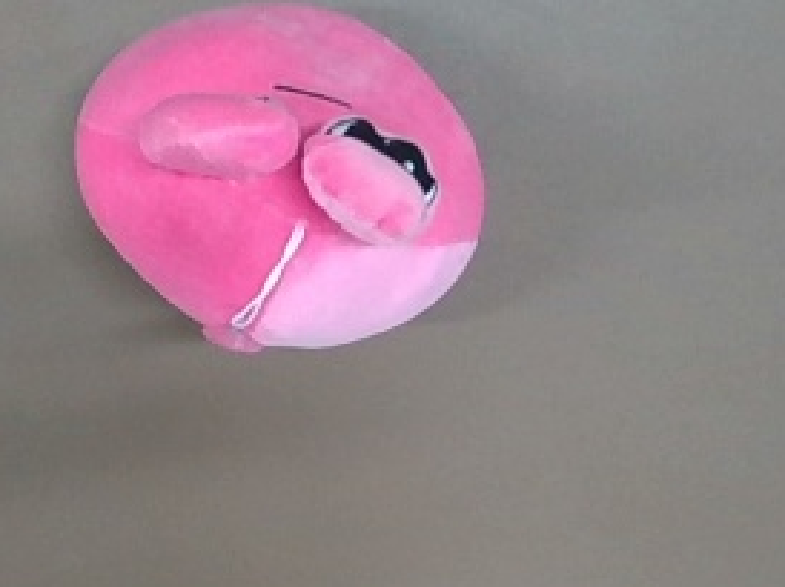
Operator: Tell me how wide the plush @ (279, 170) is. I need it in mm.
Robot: That'd be about 175 mm.
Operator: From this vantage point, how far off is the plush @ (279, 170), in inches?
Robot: Somewhere near 17.2 in.
